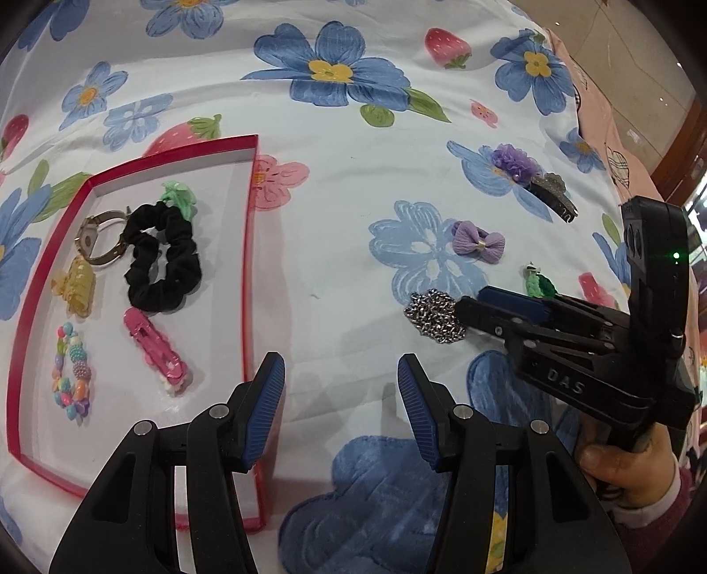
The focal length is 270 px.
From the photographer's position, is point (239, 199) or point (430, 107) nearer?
point (239, 199)

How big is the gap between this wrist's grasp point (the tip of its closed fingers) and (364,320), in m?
0.044

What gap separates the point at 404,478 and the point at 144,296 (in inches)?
6.99

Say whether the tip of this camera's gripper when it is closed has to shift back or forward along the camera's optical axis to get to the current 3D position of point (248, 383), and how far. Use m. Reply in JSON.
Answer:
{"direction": "back", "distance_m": 0.037}

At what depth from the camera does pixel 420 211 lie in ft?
0.738

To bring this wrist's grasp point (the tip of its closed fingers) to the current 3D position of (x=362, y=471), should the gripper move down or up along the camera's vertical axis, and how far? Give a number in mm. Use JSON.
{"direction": "down", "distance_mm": 54}

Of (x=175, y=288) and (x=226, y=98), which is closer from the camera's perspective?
(x=175, y=288)

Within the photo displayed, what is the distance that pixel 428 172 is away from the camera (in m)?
0.257

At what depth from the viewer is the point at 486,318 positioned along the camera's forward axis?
0.152 metres

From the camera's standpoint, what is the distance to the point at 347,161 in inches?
9.56

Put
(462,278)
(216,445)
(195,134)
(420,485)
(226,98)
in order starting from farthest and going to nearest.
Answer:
(226,98), (195,134), (462,278), (420,485), (216,445)

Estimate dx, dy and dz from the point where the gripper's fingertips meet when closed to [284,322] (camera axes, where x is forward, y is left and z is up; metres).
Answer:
(0.028, 0.033, 0.016)

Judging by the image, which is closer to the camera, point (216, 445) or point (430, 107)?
point (216, 445)

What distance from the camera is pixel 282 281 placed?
0.173 meters

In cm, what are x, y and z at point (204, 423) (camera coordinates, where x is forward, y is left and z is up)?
(6.9, 4.2, -4.0)

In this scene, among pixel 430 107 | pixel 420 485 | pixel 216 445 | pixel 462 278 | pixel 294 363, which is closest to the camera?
pixel 216 445

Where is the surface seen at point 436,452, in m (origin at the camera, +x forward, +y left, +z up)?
(0.065, -0.027, -0.046)

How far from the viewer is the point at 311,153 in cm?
24.3

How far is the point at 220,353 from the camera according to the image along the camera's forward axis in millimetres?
142

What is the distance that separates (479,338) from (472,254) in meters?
0.078

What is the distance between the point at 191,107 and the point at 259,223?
0.247 m

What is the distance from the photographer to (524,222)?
248 mm

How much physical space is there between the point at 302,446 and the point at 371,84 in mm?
458

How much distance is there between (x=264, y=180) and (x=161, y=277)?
0.122 m

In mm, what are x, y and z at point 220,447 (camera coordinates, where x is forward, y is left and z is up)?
(62, 34, -44)

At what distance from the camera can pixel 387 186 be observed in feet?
0.768

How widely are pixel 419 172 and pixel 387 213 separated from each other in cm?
8.1
